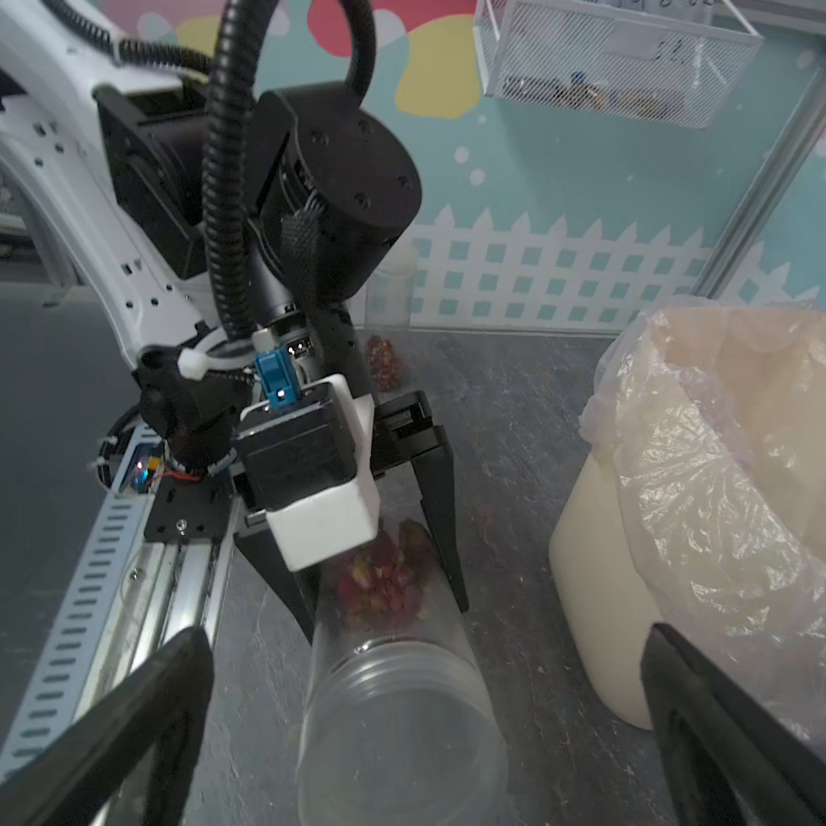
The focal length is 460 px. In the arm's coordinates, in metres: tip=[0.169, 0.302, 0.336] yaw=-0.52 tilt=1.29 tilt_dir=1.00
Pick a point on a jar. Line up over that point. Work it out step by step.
Jar: at (401, 701)
Going straight down, the gripper lands at: (398, 747)
Error right in the image ≈ 0.000 m
Error up in the image ≈ 0.008 m
Image right, in the arm's axes = (cos(yaw), sin(yaw)) = (cos(-0.52), sin(-0.52)) = (0.868, -0.497)
Image up, in the arm's axes = (-sin(yaw), cos(yaw)) = (0.497, 0.868)
Move = error right · image right + error up · image up = 0.000 · (0.868, -0.497) + 0.008 · (0.497, 0.868) = (0.004, 0.007) m
New position = tip + move = (0.169, 0.302) + (0.004, 0.007) = (0.173, 0.309) m
Distance to move = √(0.004² + 0.007²) = 0.008 m
Lined up to begin with (within 0.02 m)? 0.008 < 0.02, so yes
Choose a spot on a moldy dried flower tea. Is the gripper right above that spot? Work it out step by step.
Moldy dried flower tea: at (387, 571)
Going straight down, the gripper lands at: (398, 747)
Error right in the image ≈ -0.005 m
Error up in the image ≈ 0.064 m
Image right, in the arm's axes = (cos(yaw), sin(yaw)) = (cos(-0.52), sin(-0.52)) = (0.868, -0.497)
Image up, in the arm's axes = (-sin(yaw), cos(yaw)) = (0.497, 0.868)
Move = error right · image right + error up · image up = -0.005 · (0.868, -0.497) + 0.064 · (0.497, 0.868) = (0.027, 0.058) m
New position = tip + move = (0.169, 0.302) + (0.027, 0.058) = (0.196, 0.360) m
Distance to move = √(0.027² + 0.058²) = 0.064 m
Lined up (within 0.02 m)? 0.064 ≥ 0.02, so no
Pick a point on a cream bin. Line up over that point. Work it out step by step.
Cream bin: at (601, 571)
Going straight down, the gripper lands at: (398, 747)
Error right in the image ≈ 0.167 m
Error up in the image ≈ 0.145 m
Image right, in the arm's axes = (cos(yaw), sin(yaw)) = (cos(-0.52), sin(-0.52)) = (0.868, -0.497)
Image up, in the arm's axes = (-sin(yaw), cos(yaw)) = (0.497, 0.868)
Move = error right · image right + error up · image up = 0.167 · (0.868, -0.497) + 0.145 · (0.497, 0.868) = (0.217, 0.043) m
New position = tip + move = (0.169, 0.302) + (0.217, 0.043) = (0.386, 0.345) m
Distance to move = √(0.217² + 0.043²) = 0.221 m
Lined up to begin with (within 0.02 m)? 0.221 ≥ 0.02, so no
